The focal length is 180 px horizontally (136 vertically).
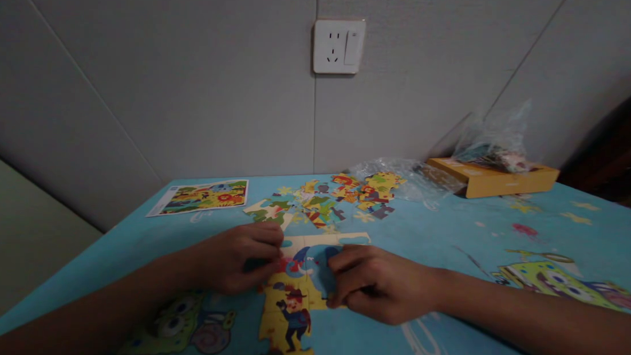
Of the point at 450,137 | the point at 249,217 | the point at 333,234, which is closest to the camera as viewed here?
the point at 333,234

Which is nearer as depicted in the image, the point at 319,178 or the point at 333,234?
the point at 333,234

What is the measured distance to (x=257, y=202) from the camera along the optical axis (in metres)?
0.36

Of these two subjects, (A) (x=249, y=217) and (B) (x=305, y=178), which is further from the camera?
(B) (x=305, y=178)

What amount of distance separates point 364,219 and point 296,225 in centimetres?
12.5

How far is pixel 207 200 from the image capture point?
365 millimetres

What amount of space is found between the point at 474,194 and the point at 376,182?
202 mm

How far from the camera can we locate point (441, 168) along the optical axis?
423mm

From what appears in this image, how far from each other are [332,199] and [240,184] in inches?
9.05

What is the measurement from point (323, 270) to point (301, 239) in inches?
2.55

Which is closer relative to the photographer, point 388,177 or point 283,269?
point 283,269

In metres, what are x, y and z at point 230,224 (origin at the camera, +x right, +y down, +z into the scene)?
(-0.147, 0.108, 0.300)

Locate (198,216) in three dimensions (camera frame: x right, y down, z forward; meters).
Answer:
(-0.222, 0.097, 0.326)

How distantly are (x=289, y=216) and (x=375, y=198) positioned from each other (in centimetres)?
18.4

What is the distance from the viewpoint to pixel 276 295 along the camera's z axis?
201 mm

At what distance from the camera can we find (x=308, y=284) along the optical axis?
0.21 meters

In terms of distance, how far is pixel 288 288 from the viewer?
209mm

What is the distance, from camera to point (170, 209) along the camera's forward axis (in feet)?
1.12

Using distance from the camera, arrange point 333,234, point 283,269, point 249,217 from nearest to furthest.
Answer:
point 283,269 < point 333,234 < point 249,217

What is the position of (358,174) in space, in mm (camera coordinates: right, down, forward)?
(109, -9, 455)

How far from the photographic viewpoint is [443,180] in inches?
16.12

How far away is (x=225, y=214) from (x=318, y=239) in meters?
0.19

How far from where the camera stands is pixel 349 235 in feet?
0.95
